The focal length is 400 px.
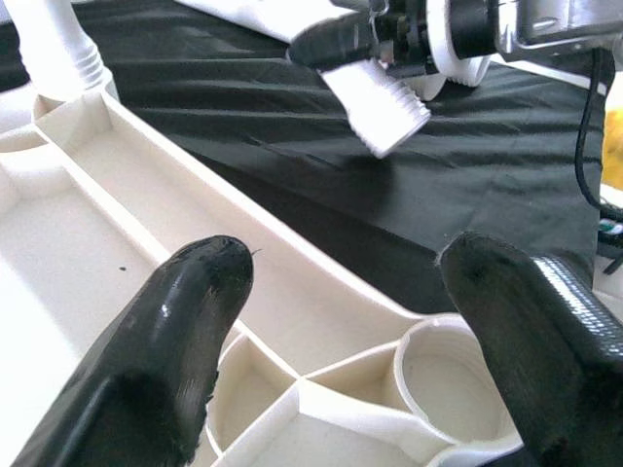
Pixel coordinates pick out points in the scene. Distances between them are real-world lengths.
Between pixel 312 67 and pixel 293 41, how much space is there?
0.070 feet

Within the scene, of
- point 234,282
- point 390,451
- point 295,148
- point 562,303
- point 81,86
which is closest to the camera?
point 562,303

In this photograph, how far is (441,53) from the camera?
0.226 metres

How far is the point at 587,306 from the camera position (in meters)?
0.064

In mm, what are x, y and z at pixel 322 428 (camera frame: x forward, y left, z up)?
(193, -4, -97)

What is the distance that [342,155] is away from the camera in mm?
385

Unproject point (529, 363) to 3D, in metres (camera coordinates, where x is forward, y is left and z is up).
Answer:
(0.069, -0.038, -0.023)

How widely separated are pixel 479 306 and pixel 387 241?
0.729 feet

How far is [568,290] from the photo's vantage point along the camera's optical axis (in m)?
0.067

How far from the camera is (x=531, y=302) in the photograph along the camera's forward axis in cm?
6.9

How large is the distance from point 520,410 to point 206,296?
0.061 m

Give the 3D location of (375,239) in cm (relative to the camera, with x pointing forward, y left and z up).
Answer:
(30.8, -4.7, -0.6)

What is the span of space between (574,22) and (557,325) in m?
0.196

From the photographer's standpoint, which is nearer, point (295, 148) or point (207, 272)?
point (207, 272)

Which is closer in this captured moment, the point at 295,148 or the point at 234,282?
the point at 234,282

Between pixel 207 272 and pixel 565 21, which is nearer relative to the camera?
pixel 207 272

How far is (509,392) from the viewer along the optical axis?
7.4 centimetres

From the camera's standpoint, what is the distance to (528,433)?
6.9cm

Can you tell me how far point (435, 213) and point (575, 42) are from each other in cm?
16.0

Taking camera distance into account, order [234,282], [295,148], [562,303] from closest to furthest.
[562,303] < [234,282] < [295,148]

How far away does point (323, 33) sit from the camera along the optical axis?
0.250m

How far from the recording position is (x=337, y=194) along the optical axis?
0.348 m

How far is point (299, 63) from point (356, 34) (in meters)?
0.046
